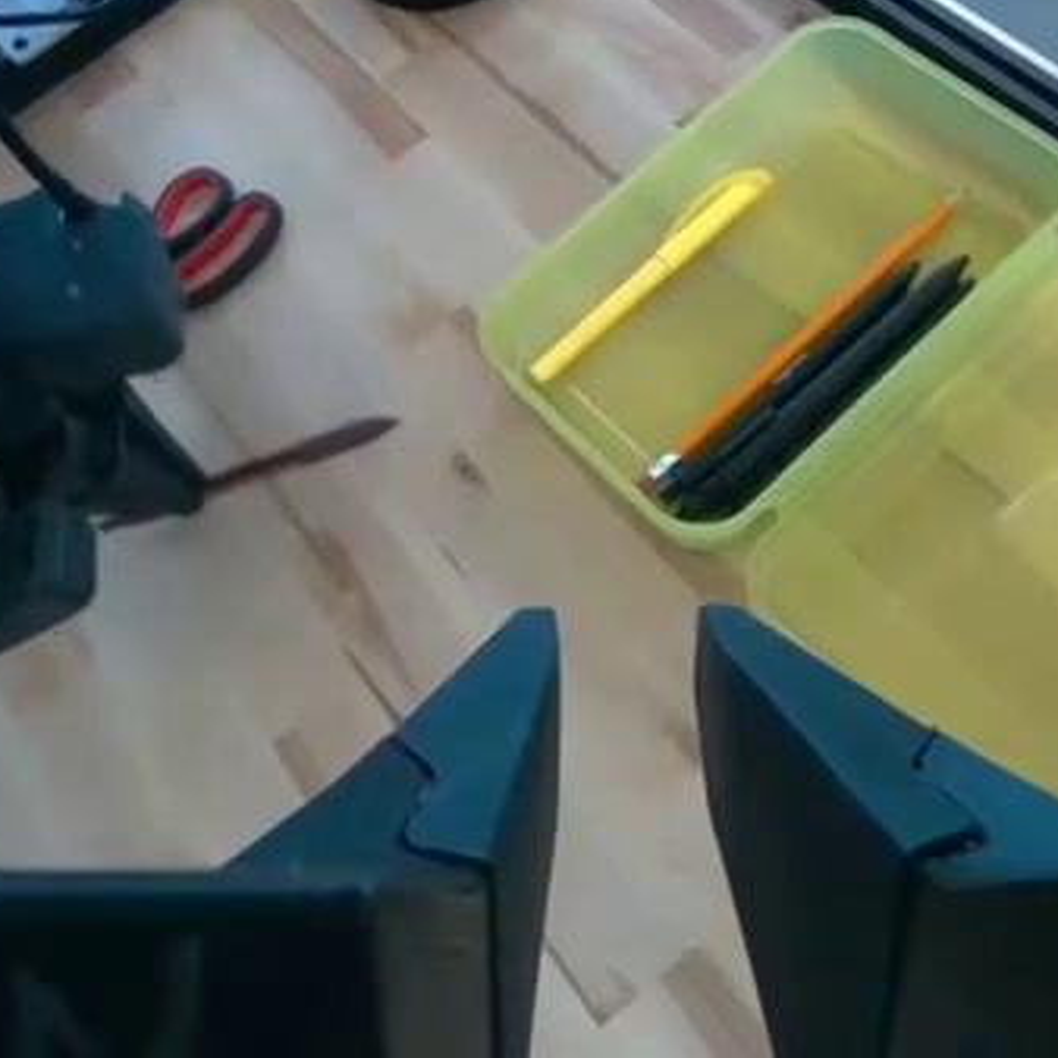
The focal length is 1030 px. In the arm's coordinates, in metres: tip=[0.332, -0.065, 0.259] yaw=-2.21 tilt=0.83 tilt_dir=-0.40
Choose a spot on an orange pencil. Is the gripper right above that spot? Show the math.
Orange pencil: pixel (927, 227)
Spot straight below the gripper: (782, 872)
Error right in the image ~ 0.082 m
Error up in the image ~ 0.248 m
Image right, in the arm's axes = (cos(yaw), sin(yaw)) = (cos(-2.21), sin(-2.21)) = (-0.597, -0.803)
Image up, in the arm's axes = (-sin(yaw), cos(yaw)) = (0.803, -0.597)
Move = error right * image right + error up * image up = 0.082 * (-0.597, -0.803) + 0.248 * (0.803, -0.597) = (0.150, -0.214) m
Goal = tip + move = (0.332, -0.065) + (0.150, -0.214) = (0.482, -0.279) m
Length of the move = sqrt(0.150**2 + (-0.214)**2) = 0.261 m
Lined up (within 0.02 m)? 0.261 >= 0.02, so no
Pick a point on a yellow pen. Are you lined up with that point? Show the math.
Yellow pen: pixel (726, 199)
Spot straight below the gripper: (782, 872)
Error right in the image ~ 0.003 m
Error up in the image ~ 0.271 m
Image right, in the arm's axes = (cos(yaw), sin(yaw)) = (cos(-2.21), sin(-2.21)) = (-0.597, -0.803)
Image up, in the arm's axes = (-sin(yaw), cos(yaw)) = (0.803, -0.597)
Move = error right * image right + error up * image up = 0.003 * (-0.597, -0.803) + 0.271 * (0.803, -0.597) = (0.216, -0.164) m
Goal = tip + move = (0.332, -0.065) + (0.216, -0.164) = (0.548, -0.229) m
Length of the move = sqrt(0.216**2 + (-0.164)**2) = 0.271 m
Lined up (within 0.02 m)? 0.271 >= 0.02, so no
